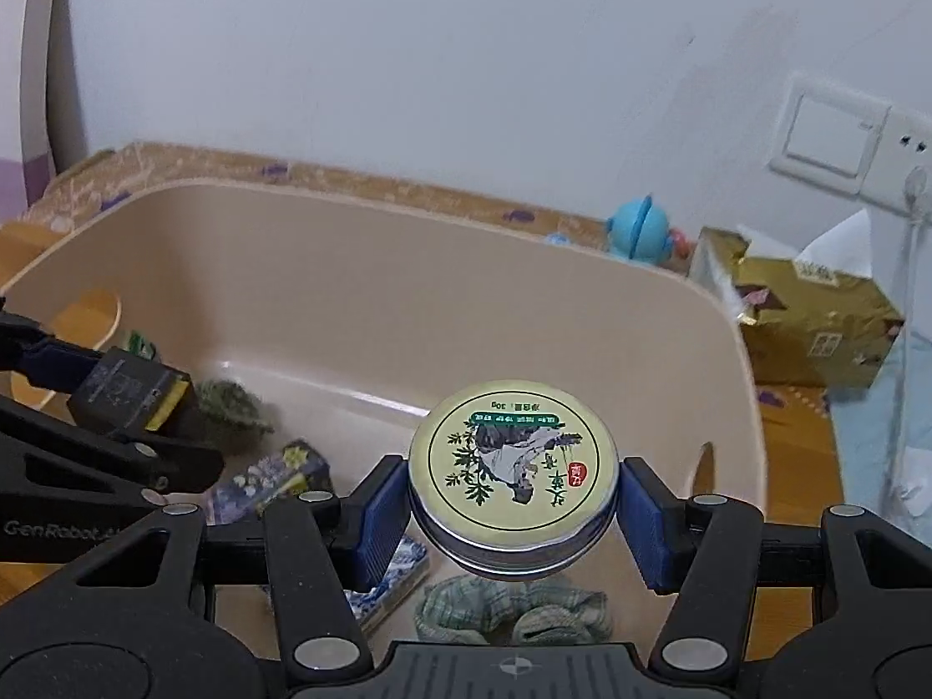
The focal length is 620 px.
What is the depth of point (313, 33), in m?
0.513
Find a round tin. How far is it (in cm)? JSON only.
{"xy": [513, 470], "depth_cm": 13.4}
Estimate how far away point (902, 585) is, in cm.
7.3
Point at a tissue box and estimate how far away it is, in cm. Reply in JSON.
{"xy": [810, 323], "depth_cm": 36.5}
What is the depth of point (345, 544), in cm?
9.4
